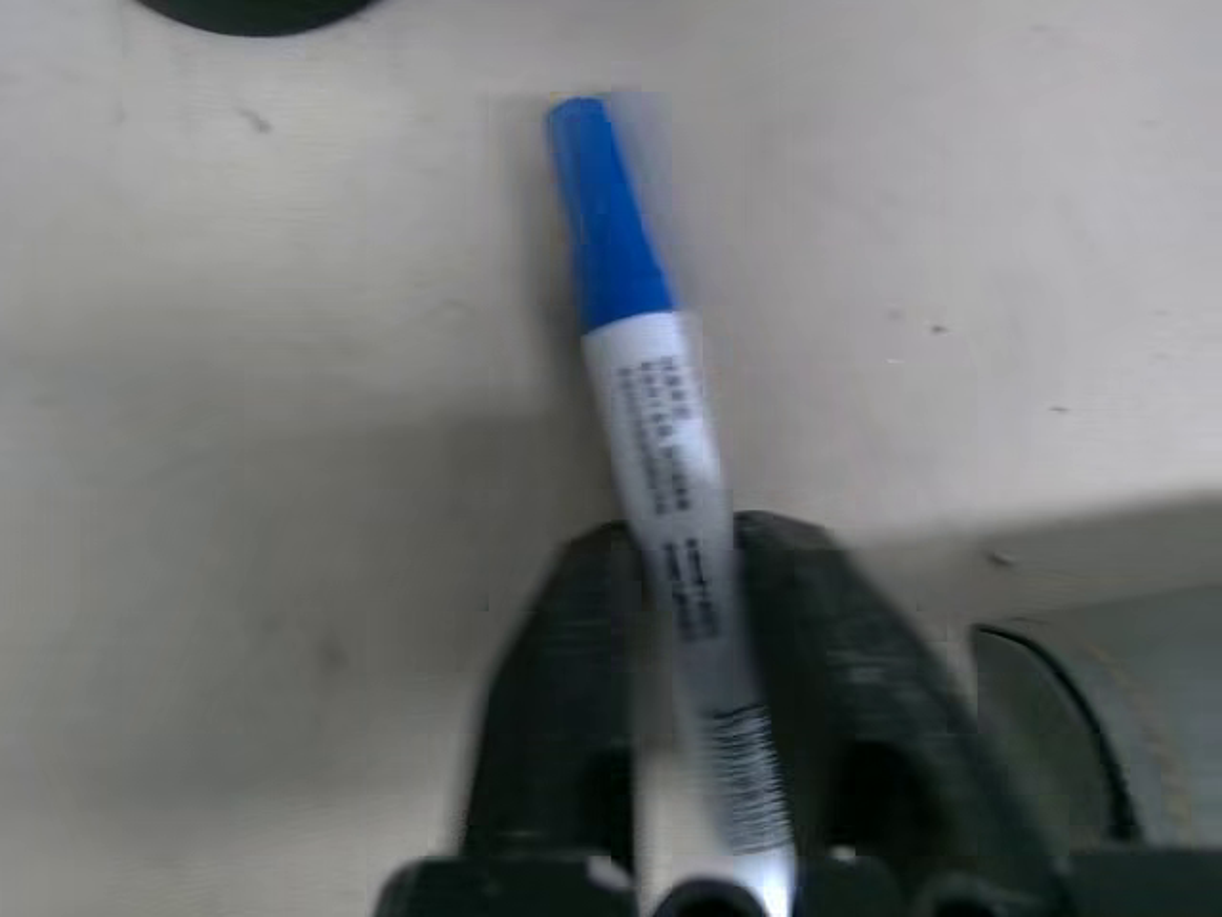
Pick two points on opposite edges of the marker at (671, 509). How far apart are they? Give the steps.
Real size: about 1.3 cm
Endpoints: (629, 520), (727, 495)
Size in pixels = sqrt((727 - 629)^2 + (520 - 495)^2) = 101 px
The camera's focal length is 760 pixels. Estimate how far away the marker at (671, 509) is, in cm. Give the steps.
Depth = focal length * real size / size in pixels = 760 * 1.3 / 101 = 9.8 cm
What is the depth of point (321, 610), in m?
0.103
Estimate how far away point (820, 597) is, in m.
0.077
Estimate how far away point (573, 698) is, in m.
0.067
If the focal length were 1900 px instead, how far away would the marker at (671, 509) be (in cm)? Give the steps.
Depth = focal length * real size / size in pixels = 1900 * 1.3 / 101 = 24.5 cm
